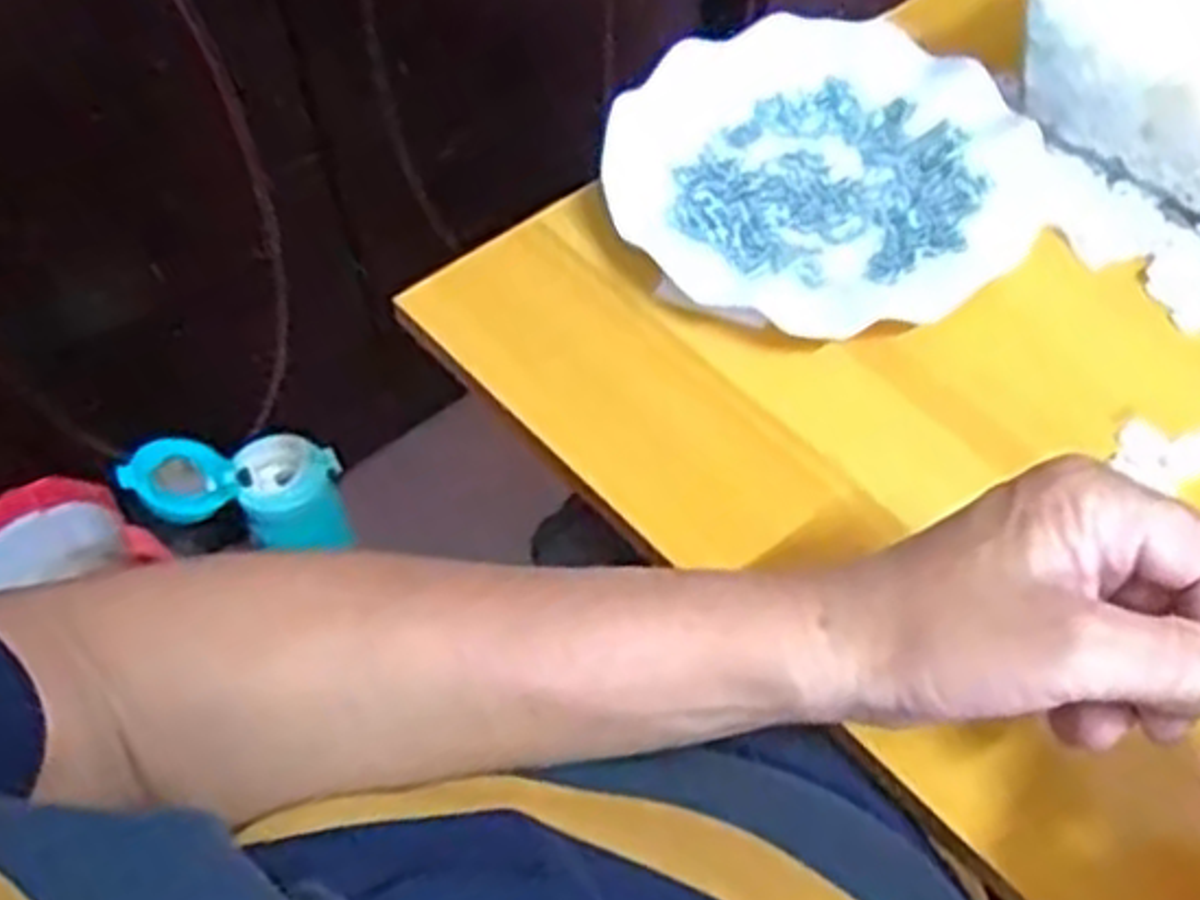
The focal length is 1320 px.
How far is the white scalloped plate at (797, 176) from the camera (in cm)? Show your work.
Opposite edges: (598, 176), (1047, 176)
Physical span ~ 19.6 cm
Span in pixels = 1047 - 598 = 449 px
Depth = focal length * physical span / span in pixels = 1320 * 19.6 / 449 = 57.6 cm
